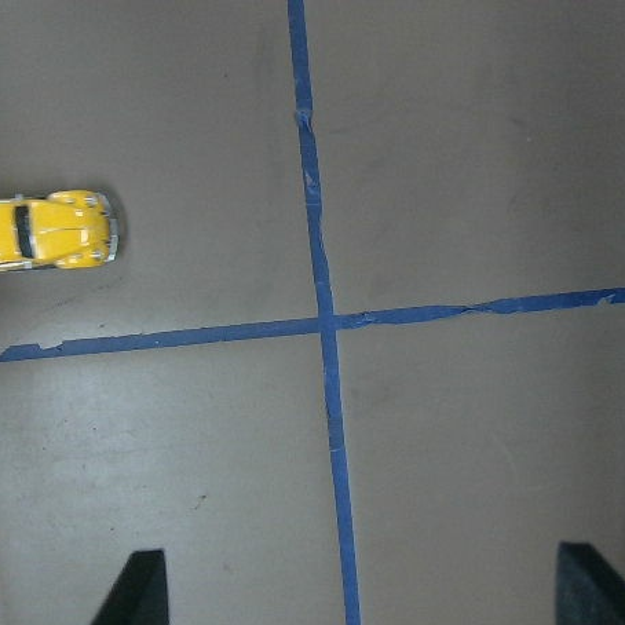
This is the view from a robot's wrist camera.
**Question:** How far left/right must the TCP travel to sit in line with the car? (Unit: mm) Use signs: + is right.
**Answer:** -160

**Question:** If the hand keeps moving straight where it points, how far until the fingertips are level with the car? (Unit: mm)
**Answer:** 236

